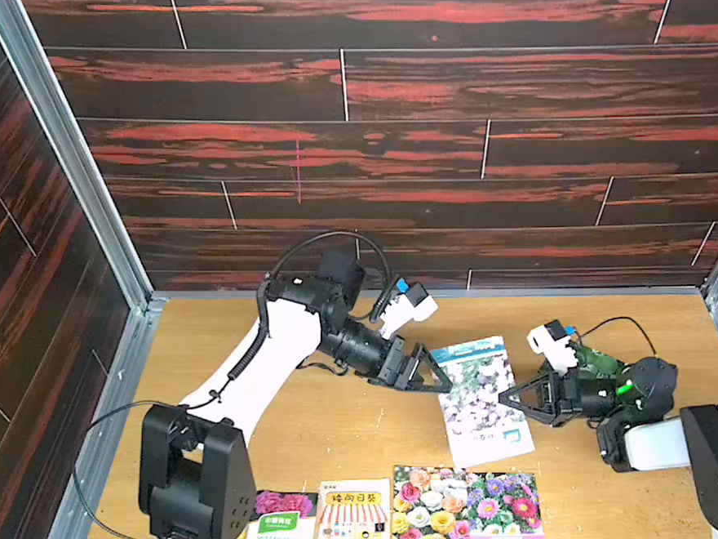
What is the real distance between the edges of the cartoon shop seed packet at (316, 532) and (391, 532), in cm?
11.4
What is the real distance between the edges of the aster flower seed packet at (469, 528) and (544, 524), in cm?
11.4
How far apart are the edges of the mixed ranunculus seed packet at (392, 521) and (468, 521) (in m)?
0.12
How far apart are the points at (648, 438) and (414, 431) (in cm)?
39.5
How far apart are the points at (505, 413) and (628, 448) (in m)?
0.17
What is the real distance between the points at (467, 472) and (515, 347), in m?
0.23
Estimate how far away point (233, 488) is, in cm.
54.0
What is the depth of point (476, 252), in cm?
117.5
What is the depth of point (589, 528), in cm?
92.2
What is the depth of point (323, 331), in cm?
68.7
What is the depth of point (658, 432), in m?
0.71
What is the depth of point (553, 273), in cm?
122.2
